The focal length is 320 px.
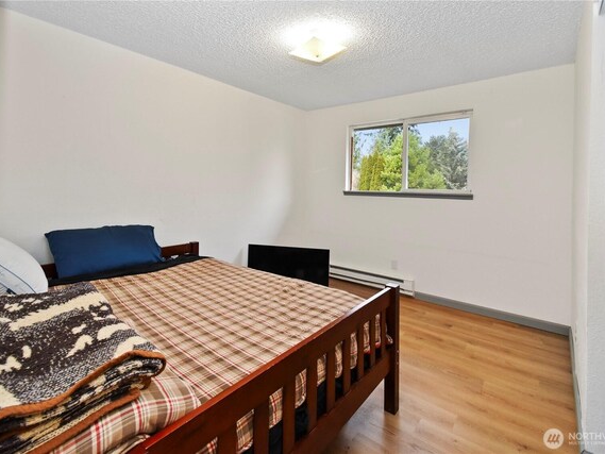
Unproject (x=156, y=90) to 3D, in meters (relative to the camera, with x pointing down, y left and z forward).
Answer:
(-1.19, 1.28, 2.76)

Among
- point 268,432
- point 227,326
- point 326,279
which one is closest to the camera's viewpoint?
point 268,432

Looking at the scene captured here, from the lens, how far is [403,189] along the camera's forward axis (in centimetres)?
361

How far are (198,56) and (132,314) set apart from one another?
2.13 meters

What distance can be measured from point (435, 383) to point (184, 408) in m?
1.74

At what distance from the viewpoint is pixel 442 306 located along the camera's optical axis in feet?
10.9

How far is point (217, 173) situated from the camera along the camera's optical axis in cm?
332

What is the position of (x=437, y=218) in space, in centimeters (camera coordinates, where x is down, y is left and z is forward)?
(-9, -143, 336)

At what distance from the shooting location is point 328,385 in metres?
1.27

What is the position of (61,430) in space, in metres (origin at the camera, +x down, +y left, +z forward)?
(0.43, 0.51, 0.67)

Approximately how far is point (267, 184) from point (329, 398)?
9.64 ft

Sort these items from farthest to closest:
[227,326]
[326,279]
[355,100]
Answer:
1. [355,100]
2. [326,279]
3. [227,326]

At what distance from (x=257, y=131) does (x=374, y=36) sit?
5.98 ft

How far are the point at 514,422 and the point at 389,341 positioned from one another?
0.76m

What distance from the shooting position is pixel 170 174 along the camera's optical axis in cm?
292

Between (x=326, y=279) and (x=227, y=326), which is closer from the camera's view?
(x=227, y=326)

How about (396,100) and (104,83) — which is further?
(396,100)

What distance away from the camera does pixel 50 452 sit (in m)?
0.64

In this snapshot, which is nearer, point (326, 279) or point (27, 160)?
point (27, 160)

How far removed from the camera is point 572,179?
258 centimetres

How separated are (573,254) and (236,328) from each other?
8.73ft

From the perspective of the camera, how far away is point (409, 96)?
349 centimetres

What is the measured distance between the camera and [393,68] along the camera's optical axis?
9.15 ft
